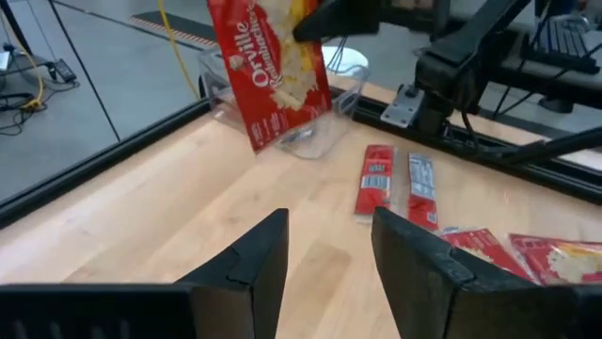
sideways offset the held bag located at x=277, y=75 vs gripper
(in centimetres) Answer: left: 3.3
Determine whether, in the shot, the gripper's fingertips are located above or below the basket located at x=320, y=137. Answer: below
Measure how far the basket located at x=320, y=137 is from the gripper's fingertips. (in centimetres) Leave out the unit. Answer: 40.4
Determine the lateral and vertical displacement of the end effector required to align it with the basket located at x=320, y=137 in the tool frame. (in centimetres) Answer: right: 1.6, down: 6.2
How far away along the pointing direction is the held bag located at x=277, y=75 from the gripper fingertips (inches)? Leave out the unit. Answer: 7.2
